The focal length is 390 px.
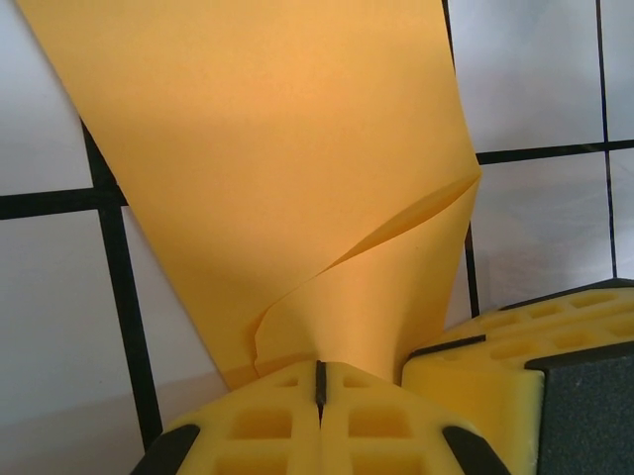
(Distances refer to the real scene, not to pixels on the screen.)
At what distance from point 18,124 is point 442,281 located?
0.353 feet

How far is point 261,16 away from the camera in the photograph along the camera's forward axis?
0.09 m

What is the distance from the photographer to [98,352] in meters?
0.07

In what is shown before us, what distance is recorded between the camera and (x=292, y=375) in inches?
3.26

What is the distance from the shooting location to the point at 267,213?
90 millimetres

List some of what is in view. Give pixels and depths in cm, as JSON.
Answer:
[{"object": "gridded table", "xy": [59, 328], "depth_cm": 6.9}, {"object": "creased orange paper", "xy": [288, 168], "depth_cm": 9.2}]

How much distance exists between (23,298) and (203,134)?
4.5 centimetres

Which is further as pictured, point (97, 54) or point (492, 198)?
point (492, 198)

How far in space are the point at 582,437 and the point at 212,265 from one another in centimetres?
8.0

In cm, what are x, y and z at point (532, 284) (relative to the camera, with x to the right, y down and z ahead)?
(8.1, 1.7, 14.5)

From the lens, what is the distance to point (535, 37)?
144 millimetres

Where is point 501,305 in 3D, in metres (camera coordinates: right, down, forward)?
(0.065, 0.023, 0.136)

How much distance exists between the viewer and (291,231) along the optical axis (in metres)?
0.09

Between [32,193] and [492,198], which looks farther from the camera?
[492,198]

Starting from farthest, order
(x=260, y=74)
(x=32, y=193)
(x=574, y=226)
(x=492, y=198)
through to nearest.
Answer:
(x=574, y=226) > (x=492, y=198) > (x=260, y=74) > (x=32, y=193)

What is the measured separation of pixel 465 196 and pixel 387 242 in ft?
0.11

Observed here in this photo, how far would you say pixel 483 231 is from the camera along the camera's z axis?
13.0cm

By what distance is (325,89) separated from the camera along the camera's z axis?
0.319ft
